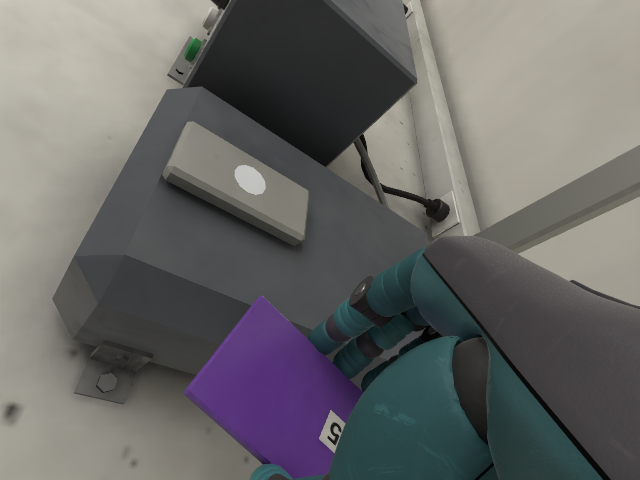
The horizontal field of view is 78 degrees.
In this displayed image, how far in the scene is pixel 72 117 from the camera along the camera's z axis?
0.331 metres

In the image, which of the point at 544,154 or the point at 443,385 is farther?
the point at 544,154

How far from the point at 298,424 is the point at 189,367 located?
0.133m

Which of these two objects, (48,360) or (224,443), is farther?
(224,443)

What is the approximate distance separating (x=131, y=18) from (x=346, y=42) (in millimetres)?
272

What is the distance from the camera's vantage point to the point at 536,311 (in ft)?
0.233

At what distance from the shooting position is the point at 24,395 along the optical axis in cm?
22.7

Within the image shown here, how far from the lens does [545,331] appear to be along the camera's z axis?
66mm

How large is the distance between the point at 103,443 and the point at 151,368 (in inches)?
2.04

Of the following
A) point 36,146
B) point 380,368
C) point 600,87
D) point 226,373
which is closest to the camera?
point 226,373

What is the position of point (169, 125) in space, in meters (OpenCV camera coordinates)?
(-0.104, -0.079, 0.270)

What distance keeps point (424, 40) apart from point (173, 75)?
77.9 centimetres

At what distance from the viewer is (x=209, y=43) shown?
0.327 meters

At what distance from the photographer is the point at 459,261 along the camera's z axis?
0.342 feet

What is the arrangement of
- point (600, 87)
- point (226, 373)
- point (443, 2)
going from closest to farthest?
point (226, 373) → point (600, 87) → point (443, 2)

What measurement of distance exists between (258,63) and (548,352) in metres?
0.334

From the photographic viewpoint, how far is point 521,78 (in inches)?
28.28

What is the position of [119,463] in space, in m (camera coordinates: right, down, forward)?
(-0.122, 0.136, 0.240)

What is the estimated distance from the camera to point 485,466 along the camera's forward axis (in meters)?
0.072

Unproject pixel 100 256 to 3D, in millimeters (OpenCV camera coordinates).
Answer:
(-112, 8, 201)

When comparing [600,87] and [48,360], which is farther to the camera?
[600,87]

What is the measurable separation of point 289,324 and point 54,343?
0.557 ft

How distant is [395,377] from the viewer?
0.273 ft
